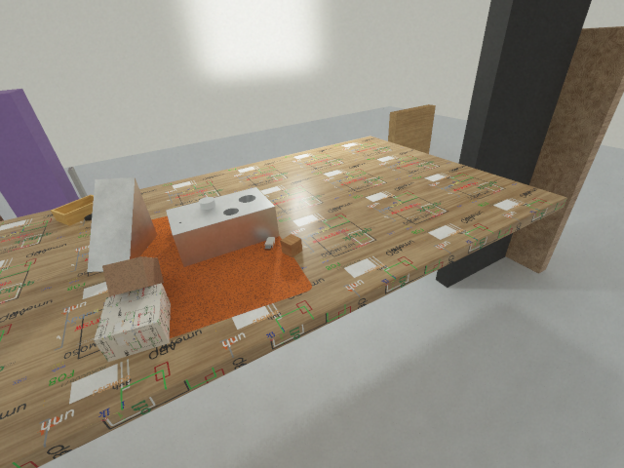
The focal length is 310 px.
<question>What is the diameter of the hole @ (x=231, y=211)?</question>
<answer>3 cm</answer>
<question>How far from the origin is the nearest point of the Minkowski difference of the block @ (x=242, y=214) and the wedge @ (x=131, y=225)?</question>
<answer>5 cm</answer>
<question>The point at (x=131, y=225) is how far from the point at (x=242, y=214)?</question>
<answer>22 cm</answer>
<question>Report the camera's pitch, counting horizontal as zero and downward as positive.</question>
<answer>32°</answer>
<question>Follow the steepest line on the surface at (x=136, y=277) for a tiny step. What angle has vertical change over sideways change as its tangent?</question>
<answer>54°</answer>
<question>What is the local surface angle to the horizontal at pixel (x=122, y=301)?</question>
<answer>0°</answer>
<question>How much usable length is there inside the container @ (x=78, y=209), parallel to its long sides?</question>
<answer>9 cm</answer>
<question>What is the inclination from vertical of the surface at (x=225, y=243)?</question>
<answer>0°</answer>
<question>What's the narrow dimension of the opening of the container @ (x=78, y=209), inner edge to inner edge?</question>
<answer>6 cm</answer>
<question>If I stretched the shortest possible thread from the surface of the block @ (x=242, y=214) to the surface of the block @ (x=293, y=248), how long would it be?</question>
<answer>5 cm</answer>
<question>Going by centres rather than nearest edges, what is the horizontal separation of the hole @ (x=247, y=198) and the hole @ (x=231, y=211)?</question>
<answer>6 cm</answer>
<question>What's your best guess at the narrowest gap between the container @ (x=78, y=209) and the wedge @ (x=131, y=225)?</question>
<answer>18 cm</answer>
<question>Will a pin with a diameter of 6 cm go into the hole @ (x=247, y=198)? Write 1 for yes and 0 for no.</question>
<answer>0</answer>
